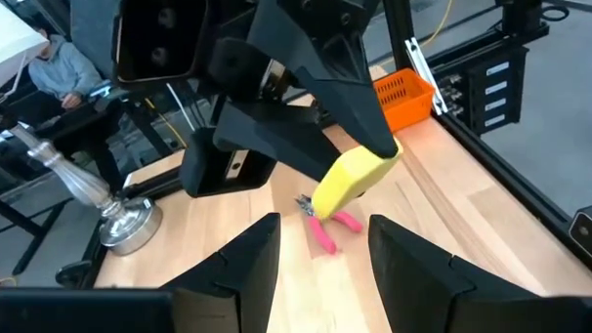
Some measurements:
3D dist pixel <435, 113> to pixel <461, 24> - 2.655 m
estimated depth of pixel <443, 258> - 0.072 m
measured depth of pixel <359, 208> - 0.505 m
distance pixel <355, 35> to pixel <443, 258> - 0.113 m
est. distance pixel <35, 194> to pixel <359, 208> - 4.287 m
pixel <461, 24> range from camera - 2.719 m
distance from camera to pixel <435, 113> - 0.604 m
